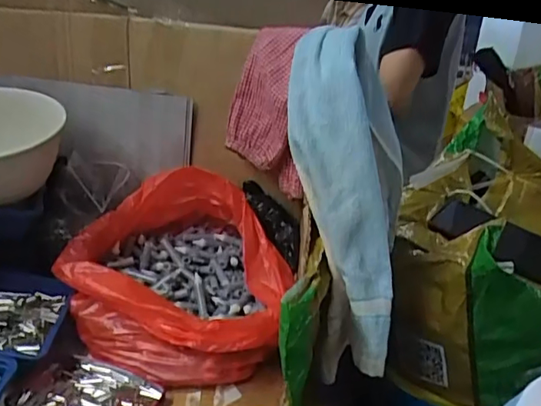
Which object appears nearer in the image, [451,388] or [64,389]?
[64,389]

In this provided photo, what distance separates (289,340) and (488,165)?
571 mm

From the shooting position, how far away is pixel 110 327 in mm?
517

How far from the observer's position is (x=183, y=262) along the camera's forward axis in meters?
0.622

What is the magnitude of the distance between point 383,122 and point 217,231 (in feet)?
0.797

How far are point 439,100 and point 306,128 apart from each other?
81.0 centimetres

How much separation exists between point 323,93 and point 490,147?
17.54 inches

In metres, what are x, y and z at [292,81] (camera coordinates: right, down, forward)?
(0.021, -0.118, 0.525)

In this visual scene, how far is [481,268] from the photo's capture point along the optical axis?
53.2cm

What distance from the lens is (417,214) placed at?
761mm

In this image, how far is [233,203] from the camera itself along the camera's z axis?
61.8cm

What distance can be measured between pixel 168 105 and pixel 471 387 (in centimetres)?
46.6

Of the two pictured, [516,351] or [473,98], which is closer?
[516,351]

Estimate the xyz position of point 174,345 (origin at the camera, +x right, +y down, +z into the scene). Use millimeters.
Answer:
(-88, 131, 499)

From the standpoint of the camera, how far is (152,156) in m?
0.702

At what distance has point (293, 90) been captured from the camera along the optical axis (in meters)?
0.520

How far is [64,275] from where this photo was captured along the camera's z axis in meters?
0.527

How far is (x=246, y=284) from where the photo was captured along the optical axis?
595 mm

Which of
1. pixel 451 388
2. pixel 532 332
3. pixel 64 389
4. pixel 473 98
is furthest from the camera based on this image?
pixel 473 98

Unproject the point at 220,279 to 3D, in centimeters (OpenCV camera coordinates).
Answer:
(-5.6, 8.6, 61.0)

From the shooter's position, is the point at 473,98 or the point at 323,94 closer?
the point at 323,94

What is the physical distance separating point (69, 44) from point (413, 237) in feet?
1.612

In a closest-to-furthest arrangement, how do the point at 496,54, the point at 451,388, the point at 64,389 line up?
the point at 64,389 < the point at 451,388 < the point at 496,54
